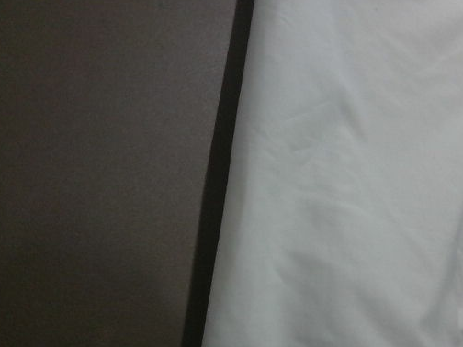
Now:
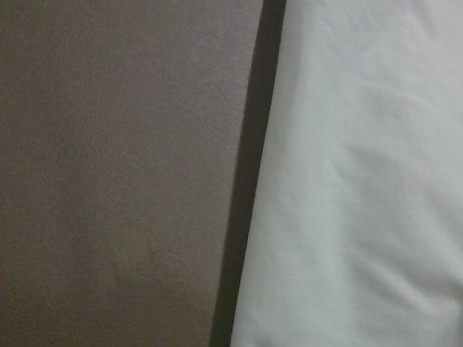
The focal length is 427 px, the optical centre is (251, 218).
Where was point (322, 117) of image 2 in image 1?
[266, 232]
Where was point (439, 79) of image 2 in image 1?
[368, 181]
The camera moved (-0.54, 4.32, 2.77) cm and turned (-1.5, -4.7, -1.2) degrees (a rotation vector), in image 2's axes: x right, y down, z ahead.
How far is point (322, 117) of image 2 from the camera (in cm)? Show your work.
Same point in image 1: (266, 232)
Lens distortion: small
Corrected for the turn = (266, 232) rotated by (1.5, 4.7, 1.2) degrees = (301, 222)
Parallax in y = 222 - 117 = 105 px
Pixels from centre = 222 - 218 = 4 px
Depth = (focal length × move down - pixels from centre × move ahead) / parallax = (427 × 4.32 - 4 × 2.77) / 105 = (1844.64 - 11.08) / 105 = 1833.56 / 105 = 17.5 cm
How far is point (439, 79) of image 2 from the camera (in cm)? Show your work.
Same point in image 1: (368, 181)
Lens distortion: small
Corrected for the turn = (368, 181) rotated by (1.5, 4.7, 1.2) degrees = (408, 171)
Parallax in y = 171 - 79 = 92 px
Pixels from centre = 171 - 218 = -47 px
Depth = (focal length × move down - pixels from centre × move ahead) / parallax = (427 × 4.32 - (-47) × 2.77) / 92 = (1844.64 - (-130.19)) / 92 = 1974.83 / 92 = 21.5 cm
